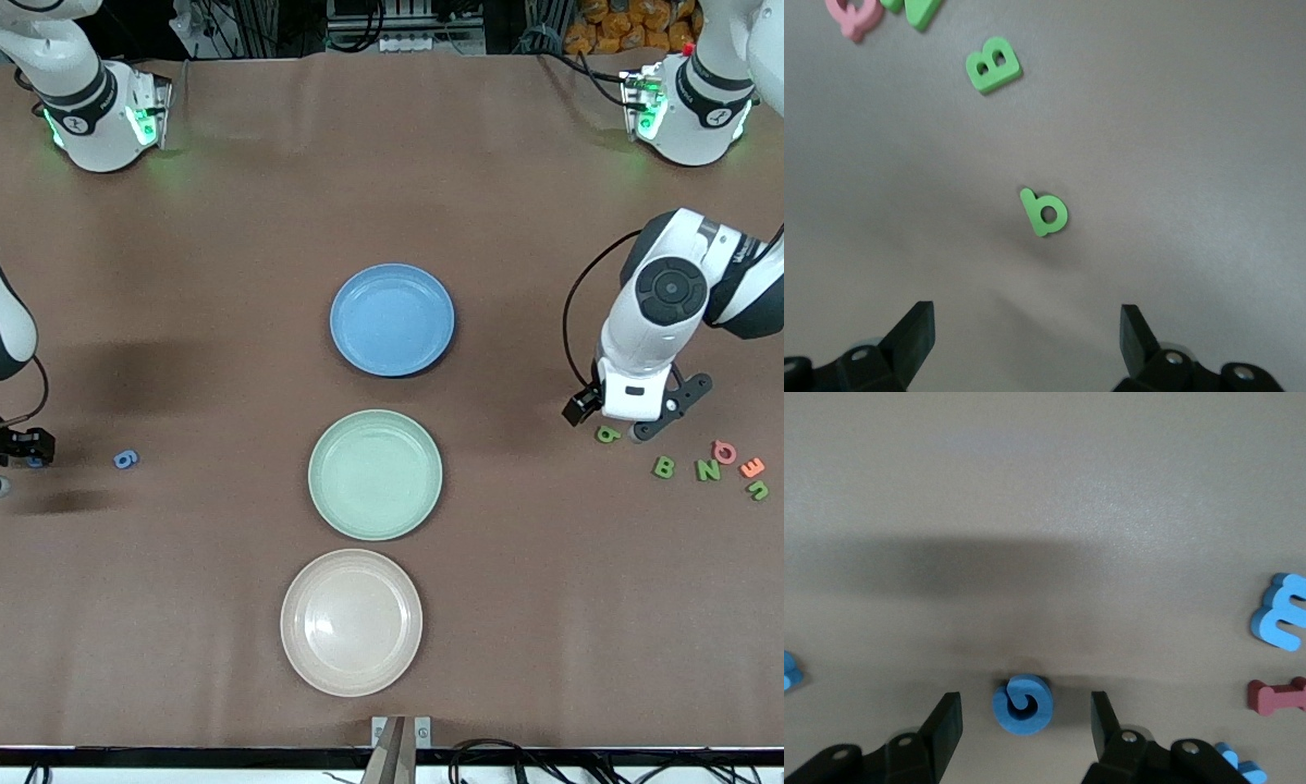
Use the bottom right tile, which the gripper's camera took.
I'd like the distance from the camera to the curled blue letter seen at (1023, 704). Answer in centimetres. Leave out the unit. 16.4
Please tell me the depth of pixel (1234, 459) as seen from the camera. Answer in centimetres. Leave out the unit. 15.5
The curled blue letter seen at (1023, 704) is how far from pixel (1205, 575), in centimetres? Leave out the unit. 11.6
